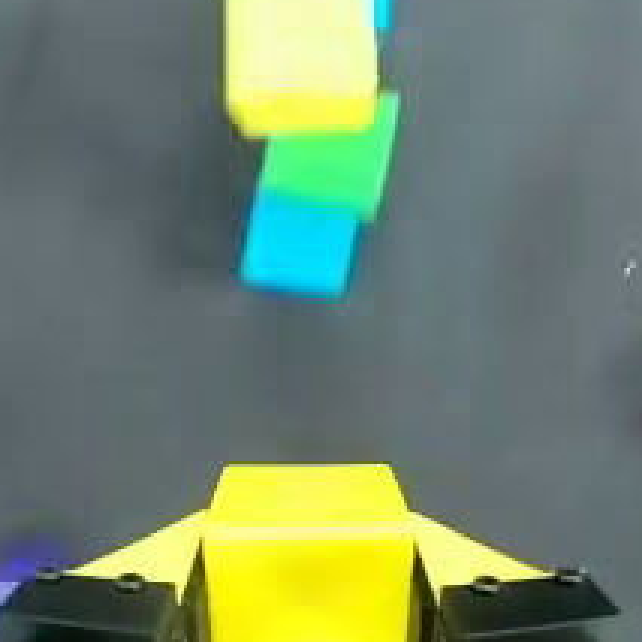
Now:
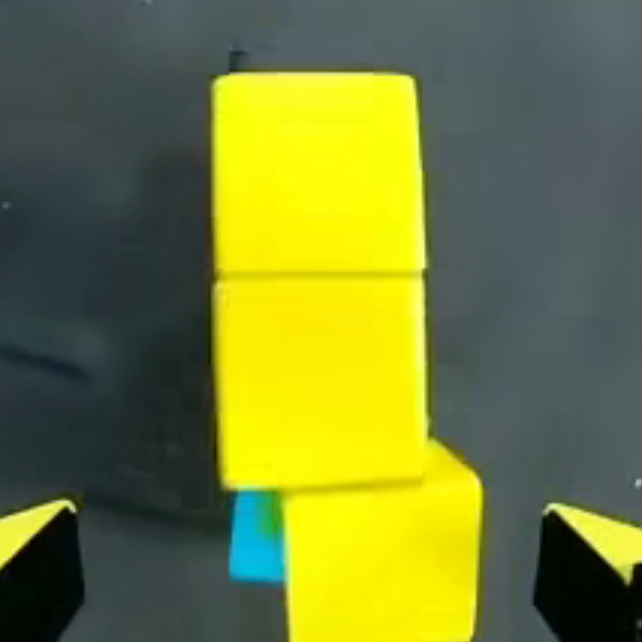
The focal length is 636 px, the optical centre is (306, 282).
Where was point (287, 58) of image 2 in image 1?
out of view
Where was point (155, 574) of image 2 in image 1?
[188, 315]
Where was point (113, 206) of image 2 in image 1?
[177, 16]
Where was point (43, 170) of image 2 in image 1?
out of view
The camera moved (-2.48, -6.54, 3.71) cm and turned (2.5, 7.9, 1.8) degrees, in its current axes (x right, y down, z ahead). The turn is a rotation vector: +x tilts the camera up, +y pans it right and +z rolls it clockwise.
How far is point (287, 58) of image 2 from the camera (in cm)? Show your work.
In image 1: out of view, so can't triangulate
Estimated depth ≈ 18.1 cm
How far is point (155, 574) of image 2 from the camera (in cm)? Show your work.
In image 1: (188, 315)
Lens distortion: too large to triangulate
Estimated depth ≈ 17.4 cm
